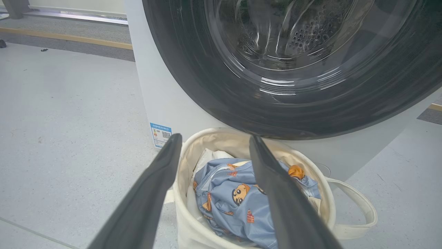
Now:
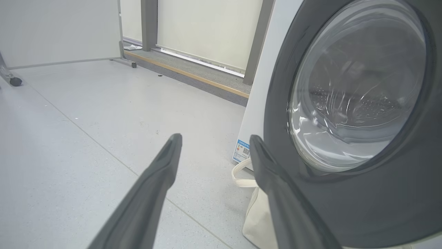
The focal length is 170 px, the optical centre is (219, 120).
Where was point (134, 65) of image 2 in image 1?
[1, 44]
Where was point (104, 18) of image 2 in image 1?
out of view
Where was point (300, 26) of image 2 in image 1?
out of view
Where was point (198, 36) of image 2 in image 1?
out of view
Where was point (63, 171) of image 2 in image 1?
out of view
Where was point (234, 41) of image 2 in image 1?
out of view
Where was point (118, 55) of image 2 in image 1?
out of view
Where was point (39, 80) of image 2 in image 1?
out of view
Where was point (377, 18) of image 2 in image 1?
out of view
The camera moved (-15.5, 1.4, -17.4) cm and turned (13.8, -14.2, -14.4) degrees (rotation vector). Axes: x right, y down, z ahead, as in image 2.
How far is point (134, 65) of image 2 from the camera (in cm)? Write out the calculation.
Same point in image 1: (1, 44)
Lens distortion: too large to triangulate
Depth ≈ 143.3 cm
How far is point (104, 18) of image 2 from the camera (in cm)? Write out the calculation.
Same point in image 1: out of view, so can't triangulate
Depth ≈ 126.4 cm
